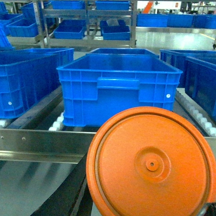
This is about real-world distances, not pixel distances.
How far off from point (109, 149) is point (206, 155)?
3.6 centimetres

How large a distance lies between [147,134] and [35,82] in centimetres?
66.7

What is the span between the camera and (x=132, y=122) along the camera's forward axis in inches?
2.71

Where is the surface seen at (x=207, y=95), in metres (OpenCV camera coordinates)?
(0.355, -0.045, 0.635)

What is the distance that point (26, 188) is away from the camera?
767mm

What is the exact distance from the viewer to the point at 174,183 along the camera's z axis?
0.208ft

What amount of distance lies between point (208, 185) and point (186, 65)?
2.876 ft

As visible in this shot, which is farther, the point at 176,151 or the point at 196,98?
the point at 196,98

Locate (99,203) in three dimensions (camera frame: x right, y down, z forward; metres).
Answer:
(-0.003, 0.033, 0.061)

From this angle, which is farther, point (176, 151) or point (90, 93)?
point (90, 93)

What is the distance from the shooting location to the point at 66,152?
1.568ft

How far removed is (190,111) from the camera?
0.67m

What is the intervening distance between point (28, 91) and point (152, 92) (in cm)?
41.4

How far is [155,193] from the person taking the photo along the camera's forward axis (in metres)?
0.06

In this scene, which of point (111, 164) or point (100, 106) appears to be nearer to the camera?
point (111, 164)

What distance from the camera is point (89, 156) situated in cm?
6.6

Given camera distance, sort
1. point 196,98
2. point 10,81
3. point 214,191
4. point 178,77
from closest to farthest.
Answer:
1. point 214,191
2. point 178,77
3. point 10,81
4. point 196,98

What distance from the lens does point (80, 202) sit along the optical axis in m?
0.06

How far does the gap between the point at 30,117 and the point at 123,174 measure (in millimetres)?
519

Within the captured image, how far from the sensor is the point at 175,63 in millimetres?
900

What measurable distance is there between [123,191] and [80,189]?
0.59 inches

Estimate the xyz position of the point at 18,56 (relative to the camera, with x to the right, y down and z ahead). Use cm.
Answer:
(-43.1, -25.1, 90.2)

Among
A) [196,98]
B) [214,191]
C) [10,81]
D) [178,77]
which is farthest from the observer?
[196,98]
